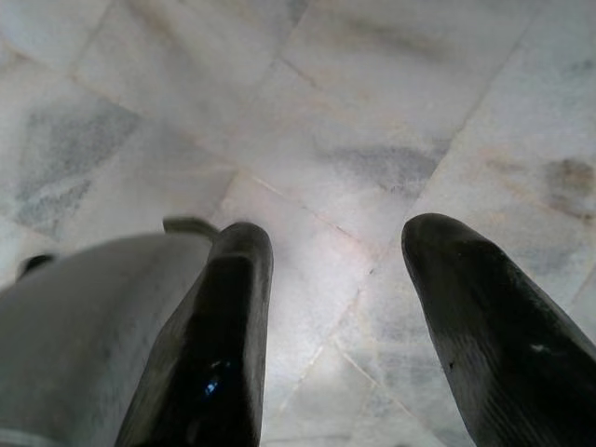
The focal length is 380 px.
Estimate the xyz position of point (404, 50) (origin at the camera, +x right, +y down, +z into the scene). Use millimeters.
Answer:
(172, -272, 605)

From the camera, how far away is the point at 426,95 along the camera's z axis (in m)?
0.609

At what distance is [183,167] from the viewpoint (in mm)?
605

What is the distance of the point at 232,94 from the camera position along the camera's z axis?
0.602 meters

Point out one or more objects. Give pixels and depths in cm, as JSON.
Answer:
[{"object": "marble floor", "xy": [372, 112], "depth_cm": 60.7}]

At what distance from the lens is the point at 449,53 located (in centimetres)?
60.8

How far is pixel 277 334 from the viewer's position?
2.023 feet

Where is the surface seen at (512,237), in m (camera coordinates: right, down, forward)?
(0.354, 0.029, 0.619)

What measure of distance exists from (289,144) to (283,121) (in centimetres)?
3.8

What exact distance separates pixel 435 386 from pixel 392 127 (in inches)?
17.07

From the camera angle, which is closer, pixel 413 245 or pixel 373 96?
pixel 413 245

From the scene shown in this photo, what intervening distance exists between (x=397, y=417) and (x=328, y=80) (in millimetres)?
564

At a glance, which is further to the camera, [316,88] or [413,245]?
[316,88]

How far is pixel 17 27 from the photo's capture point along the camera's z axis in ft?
1.906

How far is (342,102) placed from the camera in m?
0.605

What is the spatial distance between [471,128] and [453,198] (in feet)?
0.392

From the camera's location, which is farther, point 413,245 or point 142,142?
point 142,142

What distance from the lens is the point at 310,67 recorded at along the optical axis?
60.2 cm
